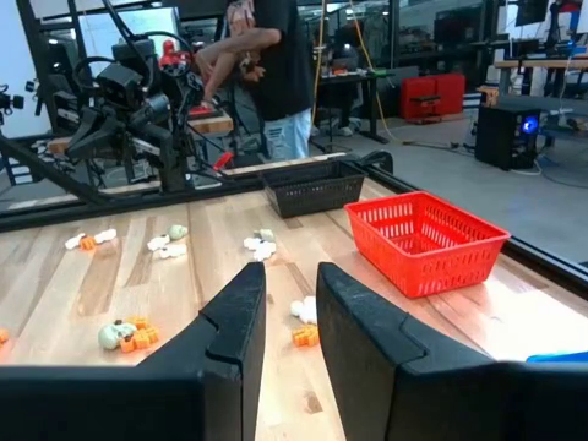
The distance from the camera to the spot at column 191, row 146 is 28.0 inches.
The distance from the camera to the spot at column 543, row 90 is 139.5 inches.
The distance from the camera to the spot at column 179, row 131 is 26.7 inches.
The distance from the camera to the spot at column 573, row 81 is 130.4 inches.
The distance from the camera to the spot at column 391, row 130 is 188.0 inches.
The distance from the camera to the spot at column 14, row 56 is 116.7 inches.
